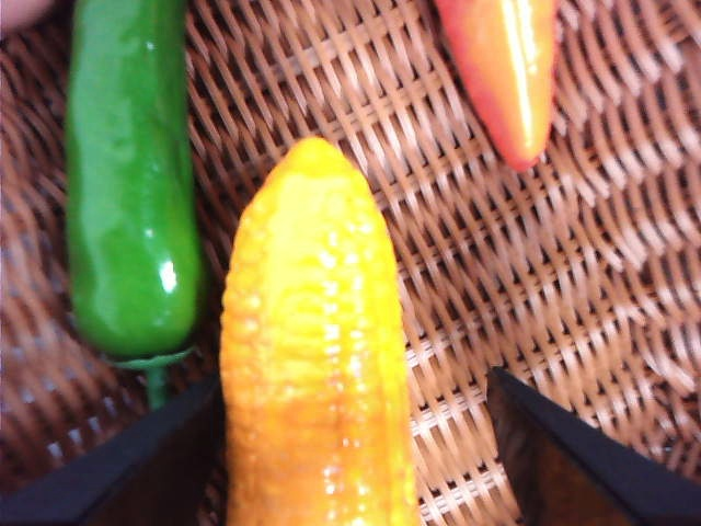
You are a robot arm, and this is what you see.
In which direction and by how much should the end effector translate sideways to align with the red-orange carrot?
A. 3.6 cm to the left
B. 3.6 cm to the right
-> B. 3.6 cm to the right
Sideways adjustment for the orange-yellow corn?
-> 0.9 cm to the left
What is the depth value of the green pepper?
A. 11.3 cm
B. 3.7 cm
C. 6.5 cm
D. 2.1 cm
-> A. 11.3 cm
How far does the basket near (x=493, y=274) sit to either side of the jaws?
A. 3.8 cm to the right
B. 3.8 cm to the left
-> A. 3.8 cm to the right
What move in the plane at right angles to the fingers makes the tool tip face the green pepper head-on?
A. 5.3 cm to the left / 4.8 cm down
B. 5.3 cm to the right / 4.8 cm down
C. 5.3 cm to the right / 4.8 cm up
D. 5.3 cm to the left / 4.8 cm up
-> D. 5.3 cm to the left / 4.8 cm up
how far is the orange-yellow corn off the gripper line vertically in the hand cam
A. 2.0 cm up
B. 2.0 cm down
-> A. 2.0 cm up
